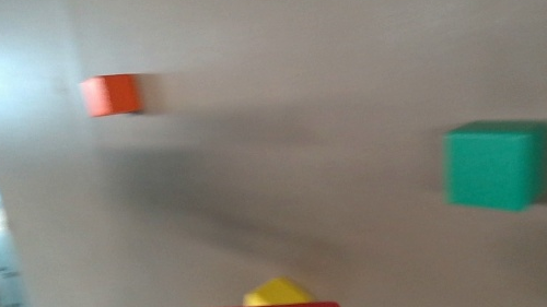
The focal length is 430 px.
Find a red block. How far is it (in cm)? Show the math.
Pixel: (108, 94)
Opposite edges: (84, 97), (138, 91)
Apparent size = √((138 − 84)² + (97 − 91)²) = 54 px
Physical size ≈ 7.7 cm
Depth = focal length × physical size / apparent size = 430 × 7.7 / 54 = 61.3 cm
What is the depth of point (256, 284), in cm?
52.6
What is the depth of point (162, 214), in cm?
63.3
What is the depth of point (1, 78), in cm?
93.6
